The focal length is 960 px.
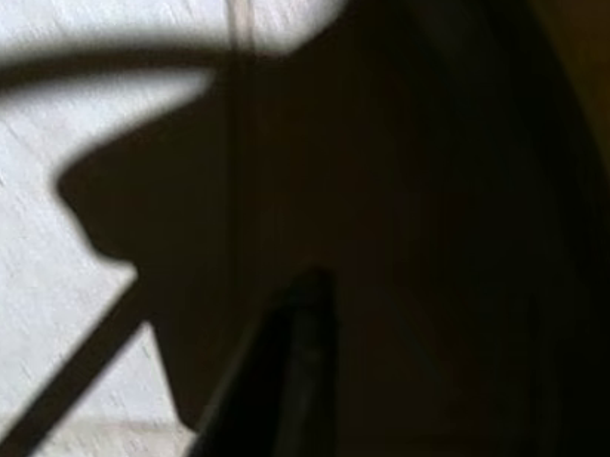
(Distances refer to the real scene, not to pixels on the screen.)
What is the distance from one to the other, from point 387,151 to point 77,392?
0.06 meters

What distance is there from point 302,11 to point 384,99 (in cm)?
1.5

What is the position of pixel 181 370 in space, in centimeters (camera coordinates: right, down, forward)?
(-1.9, 2.2, 15.4)

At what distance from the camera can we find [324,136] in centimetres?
13.3

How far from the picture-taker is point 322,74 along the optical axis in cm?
12.8

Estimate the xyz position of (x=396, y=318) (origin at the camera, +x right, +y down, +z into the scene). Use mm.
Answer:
(14, 14, 146)

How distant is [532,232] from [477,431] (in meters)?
0.04

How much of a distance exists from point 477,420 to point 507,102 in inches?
2.10

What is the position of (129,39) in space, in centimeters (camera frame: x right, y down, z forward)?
(-2.1, -2.3, 12.7)

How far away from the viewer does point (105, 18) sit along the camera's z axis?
4.97 inches

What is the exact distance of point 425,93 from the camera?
127 millimetres

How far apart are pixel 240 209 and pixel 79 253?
0.079ft

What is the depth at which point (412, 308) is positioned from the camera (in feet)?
0.47

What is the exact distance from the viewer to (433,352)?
14.8cm

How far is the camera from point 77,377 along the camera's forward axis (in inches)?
6.16

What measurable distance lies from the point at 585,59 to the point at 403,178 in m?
0.03

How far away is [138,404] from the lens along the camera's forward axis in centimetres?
15.9

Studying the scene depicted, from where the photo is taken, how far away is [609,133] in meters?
0.13
